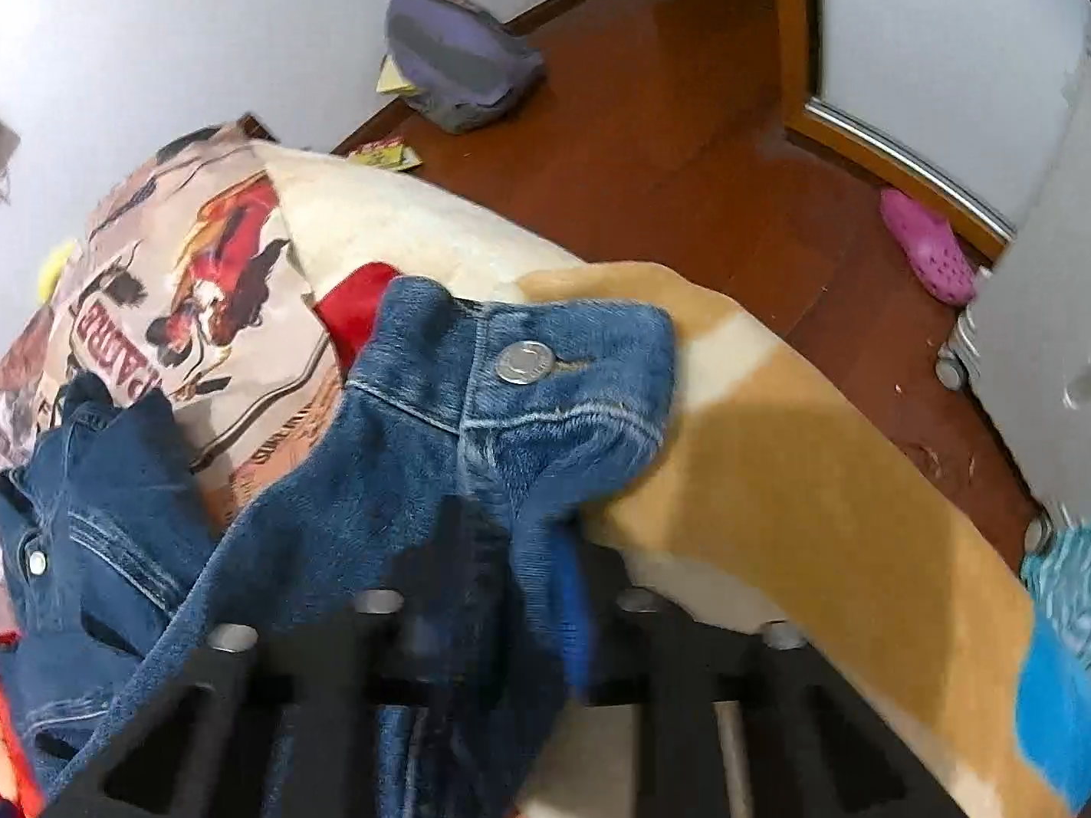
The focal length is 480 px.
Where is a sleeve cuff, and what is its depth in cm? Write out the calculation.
Location: (514, 363)
Edges: (367, 346), (674, 381)
Apparent size = √((674 - 367)² + (381 - 346)²) = 309 px
Real size ≈ 8.9 cm
Distance = focal length × real size / apparent size = 480 × 8.9 / 309 = 13.8 cm
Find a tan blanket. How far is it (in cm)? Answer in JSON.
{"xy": [820, 502], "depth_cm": 10.7}
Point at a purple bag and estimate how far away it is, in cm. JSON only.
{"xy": [461, 64], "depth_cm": 95.3}
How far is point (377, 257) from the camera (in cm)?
26.9
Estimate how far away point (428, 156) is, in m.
1.094
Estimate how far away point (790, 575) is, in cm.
10.1
